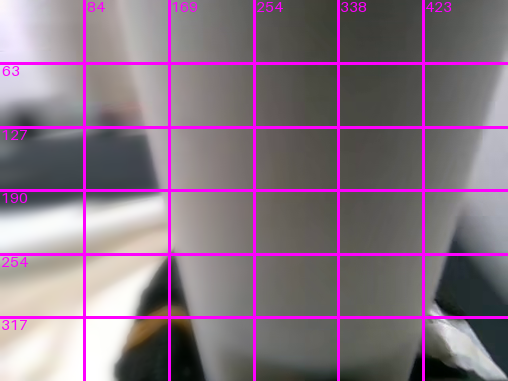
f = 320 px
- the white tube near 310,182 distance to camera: 43 mm
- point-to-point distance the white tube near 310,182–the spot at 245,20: 22 mm
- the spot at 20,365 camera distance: 227 mm
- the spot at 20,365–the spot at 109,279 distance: 81 mm
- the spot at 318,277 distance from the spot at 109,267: 274 mm
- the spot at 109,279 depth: 278 mm
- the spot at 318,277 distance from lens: 49 mm
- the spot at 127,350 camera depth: 63 mm
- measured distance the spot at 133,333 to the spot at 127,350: 3 mm
